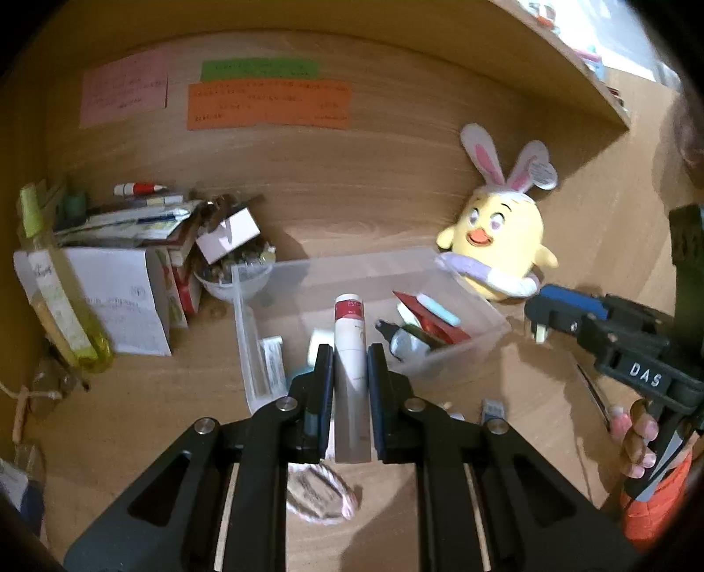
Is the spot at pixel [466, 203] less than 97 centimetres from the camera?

Yes.

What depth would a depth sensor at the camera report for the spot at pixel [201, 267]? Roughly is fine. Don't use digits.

Twenty-eight centimetres.

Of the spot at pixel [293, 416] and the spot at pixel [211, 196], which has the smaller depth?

The spot at pixel [293, 416].

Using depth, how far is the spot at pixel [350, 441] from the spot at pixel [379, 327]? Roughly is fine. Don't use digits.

Twenty-two centimetres.

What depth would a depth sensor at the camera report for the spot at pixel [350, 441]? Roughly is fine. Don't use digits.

Ten centimetres.

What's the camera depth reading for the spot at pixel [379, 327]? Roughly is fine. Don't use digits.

Thirty-one centimetres.

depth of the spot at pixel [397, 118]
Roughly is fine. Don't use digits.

Thirty-two centimetres.

